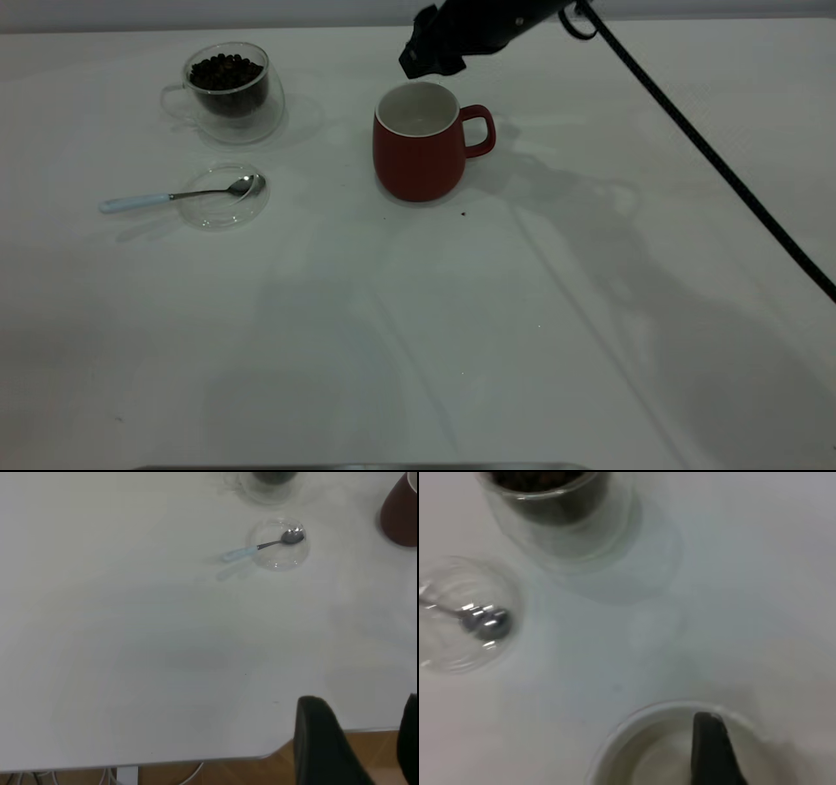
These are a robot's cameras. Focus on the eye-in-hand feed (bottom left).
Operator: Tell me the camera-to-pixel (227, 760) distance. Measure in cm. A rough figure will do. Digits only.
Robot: 45
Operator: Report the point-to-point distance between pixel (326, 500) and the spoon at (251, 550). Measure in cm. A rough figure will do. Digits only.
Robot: 15
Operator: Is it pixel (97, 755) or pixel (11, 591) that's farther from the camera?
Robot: pixel (11, 591)
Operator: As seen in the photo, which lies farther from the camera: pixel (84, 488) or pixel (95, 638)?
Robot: pixel (84, 488)
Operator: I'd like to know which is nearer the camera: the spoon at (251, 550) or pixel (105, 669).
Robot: pixel (105, 669)
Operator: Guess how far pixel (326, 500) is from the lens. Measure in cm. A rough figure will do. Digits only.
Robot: 60
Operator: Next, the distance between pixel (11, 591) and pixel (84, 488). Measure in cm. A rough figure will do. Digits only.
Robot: 19
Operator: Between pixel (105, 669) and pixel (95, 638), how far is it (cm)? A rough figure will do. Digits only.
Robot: 4
